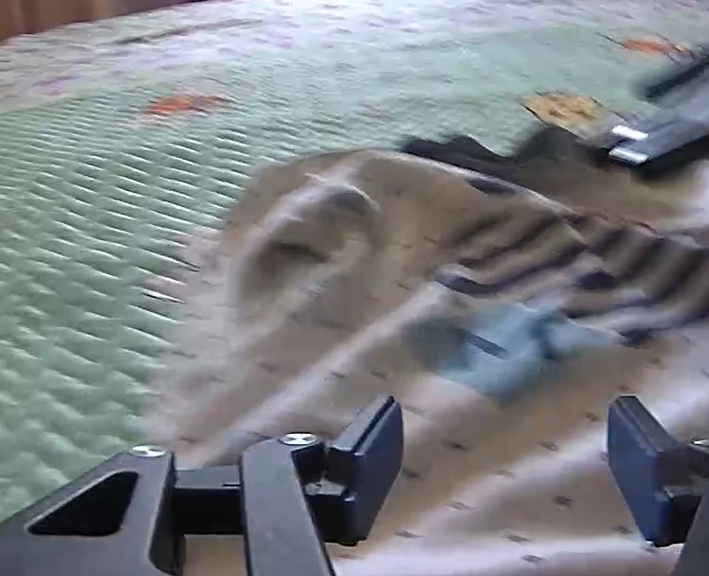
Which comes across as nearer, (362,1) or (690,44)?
(690,44)

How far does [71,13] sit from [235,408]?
2.186 metres

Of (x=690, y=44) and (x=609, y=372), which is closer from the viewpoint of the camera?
(x=609, y=372)

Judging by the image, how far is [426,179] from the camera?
0.399m

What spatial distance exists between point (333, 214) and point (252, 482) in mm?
284

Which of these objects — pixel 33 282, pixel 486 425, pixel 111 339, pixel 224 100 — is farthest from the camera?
pixel 224 100

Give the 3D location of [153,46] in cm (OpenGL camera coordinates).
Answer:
(-35.4, 39.4, -108.7)

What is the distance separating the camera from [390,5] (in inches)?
46.78

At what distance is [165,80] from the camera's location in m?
0.840

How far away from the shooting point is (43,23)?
2.022 metres

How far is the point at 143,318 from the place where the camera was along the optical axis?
35.8cm

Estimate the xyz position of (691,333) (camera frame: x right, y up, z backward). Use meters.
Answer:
(0.143, -0.021, -0.270)

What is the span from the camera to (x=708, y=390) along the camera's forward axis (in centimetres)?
23.6

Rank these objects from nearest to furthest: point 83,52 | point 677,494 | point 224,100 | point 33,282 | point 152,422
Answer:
1. point 677,494
2. point 152,422
3. point 33,282
4. point 224,100
5. point 83,52

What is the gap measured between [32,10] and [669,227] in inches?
89.01

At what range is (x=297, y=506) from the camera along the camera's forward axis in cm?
8.7

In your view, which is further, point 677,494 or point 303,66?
point 303,66

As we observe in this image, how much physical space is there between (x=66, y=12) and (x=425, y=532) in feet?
7.512

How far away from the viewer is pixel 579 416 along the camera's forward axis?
0.246 meters

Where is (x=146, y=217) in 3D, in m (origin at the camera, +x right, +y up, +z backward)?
(-0.149, 0.048, -0.475)

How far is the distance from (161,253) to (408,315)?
18.8 cm

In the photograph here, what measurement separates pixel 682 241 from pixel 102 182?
1.455 feet

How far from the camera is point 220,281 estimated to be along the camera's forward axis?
37.8 cm
